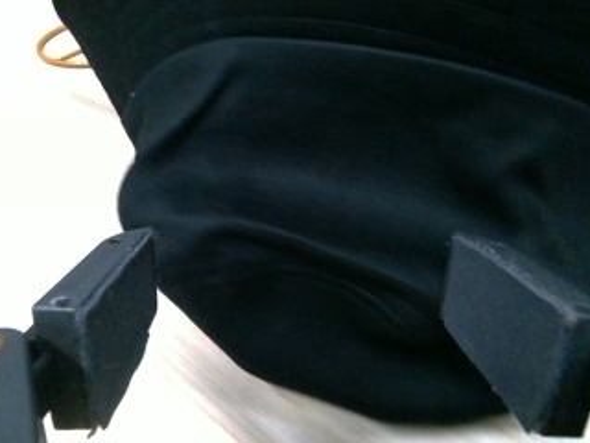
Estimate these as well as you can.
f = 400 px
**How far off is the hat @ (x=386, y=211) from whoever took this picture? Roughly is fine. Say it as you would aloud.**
one hundred thirty-two millimetres

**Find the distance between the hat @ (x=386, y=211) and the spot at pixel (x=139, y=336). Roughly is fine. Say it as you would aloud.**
eighty-four millimetres

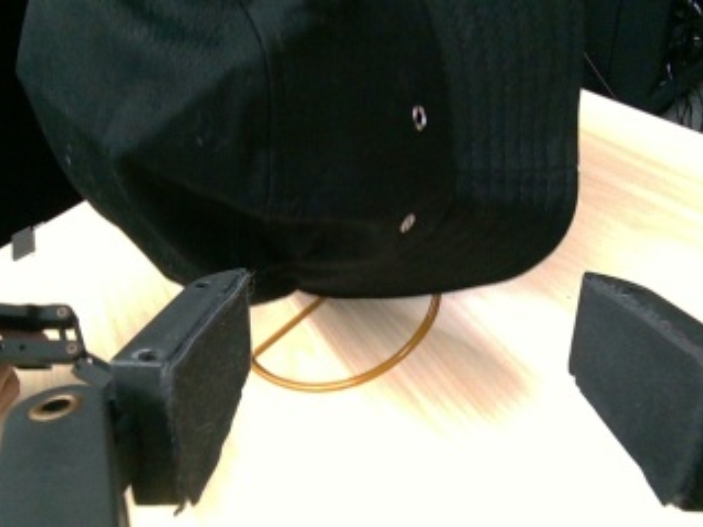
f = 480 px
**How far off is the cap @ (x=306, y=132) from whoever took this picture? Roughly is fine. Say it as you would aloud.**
one hundred fifty-five millimetres

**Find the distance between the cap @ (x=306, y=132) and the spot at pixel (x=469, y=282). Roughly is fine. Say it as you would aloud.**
one hundred forty-nine millimetres

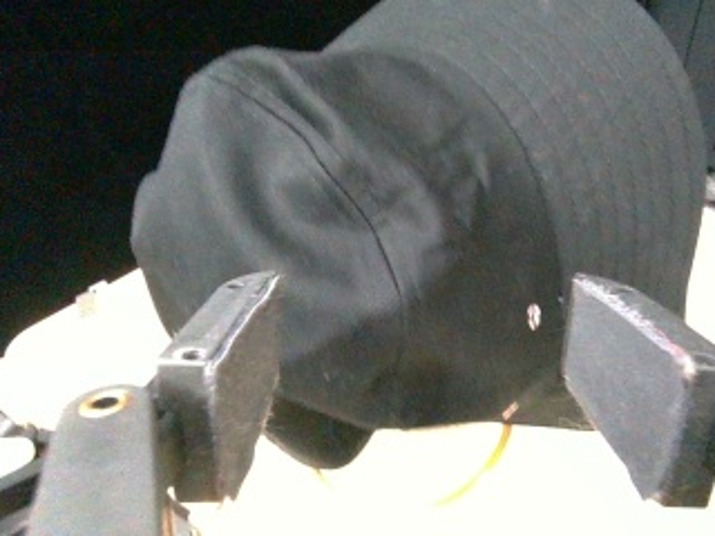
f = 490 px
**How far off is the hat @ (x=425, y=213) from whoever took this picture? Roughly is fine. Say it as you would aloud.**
one hundred forty-six millimetres

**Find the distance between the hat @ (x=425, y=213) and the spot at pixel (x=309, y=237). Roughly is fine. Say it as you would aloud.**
thirty-six millimetres

